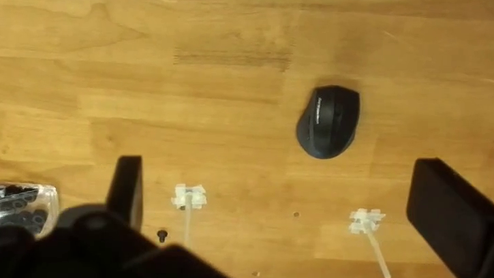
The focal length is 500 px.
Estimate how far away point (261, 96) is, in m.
0.600
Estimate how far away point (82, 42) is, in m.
0.570
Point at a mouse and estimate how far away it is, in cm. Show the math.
Pixel: (330, 117)
Endpoints: (313, 156), (346, 87)
Apparent size = sqrt((346 - 313)**2 + (156 - 87)**2) = 76 px
True size ~ 9.3 cm
Distance from the camera = focal length * true size / apparent size = 500 * 9.3 / 76 = 61.2 cm
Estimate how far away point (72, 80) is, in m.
0.597
